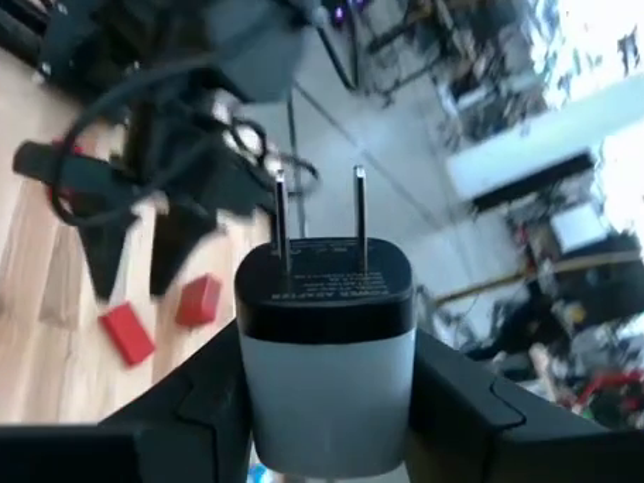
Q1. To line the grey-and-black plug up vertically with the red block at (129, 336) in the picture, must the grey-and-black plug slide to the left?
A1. yes

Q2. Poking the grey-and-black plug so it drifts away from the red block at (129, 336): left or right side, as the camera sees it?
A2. left

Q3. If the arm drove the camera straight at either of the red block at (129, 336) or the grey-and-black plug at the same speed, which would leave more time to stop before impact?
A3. the red block

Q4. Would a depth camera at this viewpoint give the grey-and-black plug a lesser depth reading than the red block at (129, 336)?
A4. yes

